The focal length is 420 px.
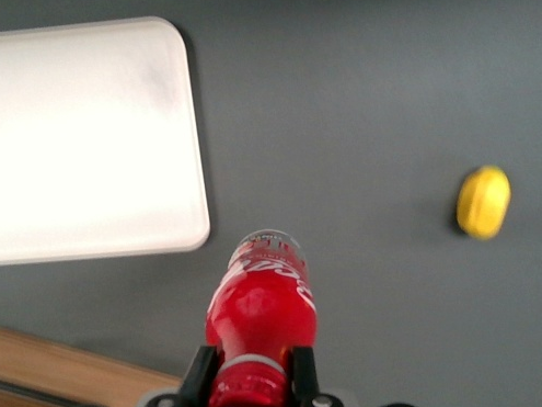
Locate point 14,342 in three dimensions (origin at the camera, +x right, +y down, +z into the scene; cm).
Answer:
(-34.5, 18.7, 55.8)

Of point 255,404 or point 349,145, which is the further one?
point 349,145

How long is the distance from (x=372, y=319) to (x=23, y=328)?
0.478 metres

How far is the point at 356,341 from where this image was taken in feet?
1.855

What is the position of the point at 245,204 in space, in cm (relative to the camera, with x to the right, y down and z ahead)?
(-3.1, 0.2, 52.2)

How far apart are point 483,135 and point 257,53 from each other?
0.916 feet

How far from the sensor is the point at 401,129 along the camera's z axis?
49.7 centimetres

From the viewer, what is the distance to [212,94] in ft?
1.614

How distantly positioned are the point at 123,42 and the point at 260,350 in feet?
1.434

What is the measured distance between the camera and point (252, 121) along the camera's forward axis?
19.60 inches

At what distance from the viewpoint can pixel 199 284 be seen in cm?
55.0

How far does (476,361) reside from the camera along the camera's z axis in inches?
22.45

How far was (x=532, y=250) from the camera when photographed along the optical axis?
52.9 cm

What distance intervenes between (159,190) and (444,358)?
1.456 ft

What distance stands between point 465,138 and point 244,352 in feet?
1.461

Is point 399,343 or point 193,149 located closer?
point 193,149

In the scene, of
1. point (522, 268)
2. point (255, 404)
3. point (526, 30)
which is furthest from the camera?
point (522, 268)

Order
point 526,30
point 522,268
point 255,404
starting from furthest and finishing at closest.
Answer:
point 522,268 > point 526,30 > point 255,404

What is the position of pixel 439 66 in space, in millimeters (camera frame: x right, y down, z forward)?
(190, -154, 479)

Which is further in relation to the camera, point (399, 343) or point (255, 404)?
point (399, 343)

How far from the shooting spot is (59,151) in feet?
1.675

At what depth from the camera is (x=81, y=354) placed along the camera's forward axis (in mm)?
575

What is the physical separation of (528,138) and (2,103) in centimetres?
61.9
